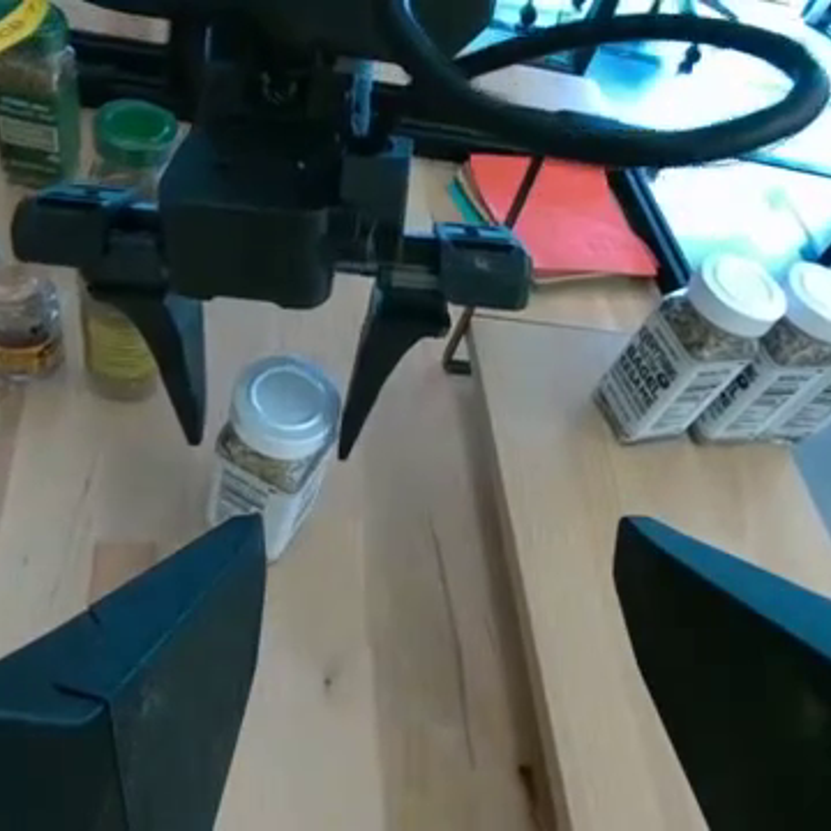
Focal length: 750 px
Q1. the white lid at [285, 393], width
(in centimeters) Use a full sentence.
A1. In reality, the white lid at [285, 393] is 4.3 centimeters wide.

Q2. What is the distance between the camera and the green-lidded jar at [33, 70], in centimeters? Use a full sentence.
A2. The distance between the lens and the green-lidded jar at [33, 70] is 43.2 centimeters.

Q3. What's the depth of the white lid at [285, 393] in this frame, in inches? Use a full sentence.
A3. Looking through the camera, the white lid at [285, 393] is about 12.0 inches away.

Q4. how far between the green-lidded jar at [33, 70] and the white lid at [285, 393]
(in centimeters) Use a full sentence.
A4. A straight line from the green-lidded jar at [33, 70] to the white lid at [285, 393] would be 28.3 centimeters long.

